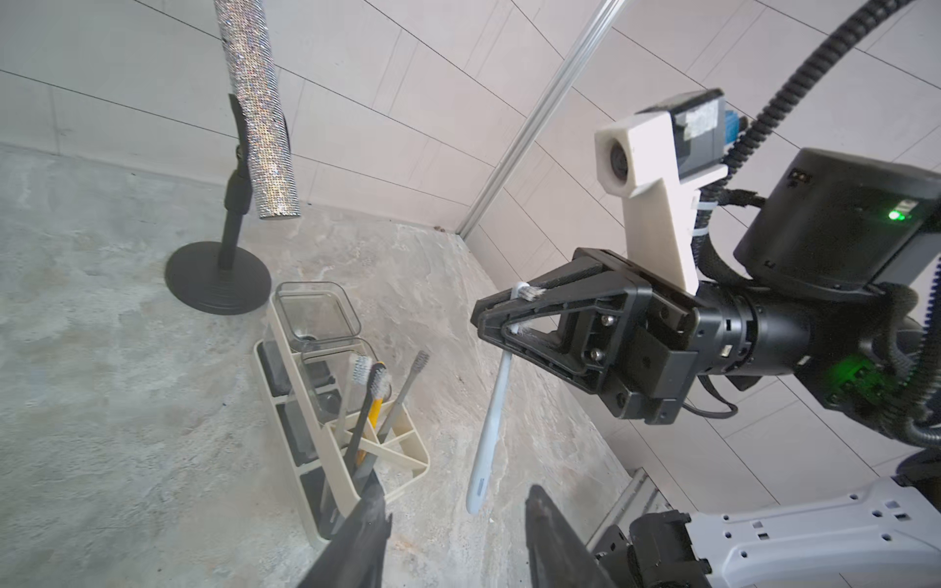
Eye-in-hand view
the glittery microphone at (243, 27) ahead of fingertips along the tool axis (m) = 0.286
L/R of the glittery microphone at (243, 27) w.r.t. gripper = left
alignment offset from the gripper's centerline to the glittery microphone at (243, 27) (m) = 0.180 left, 0.162 up
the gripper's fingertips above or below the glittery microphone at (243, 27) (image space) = below
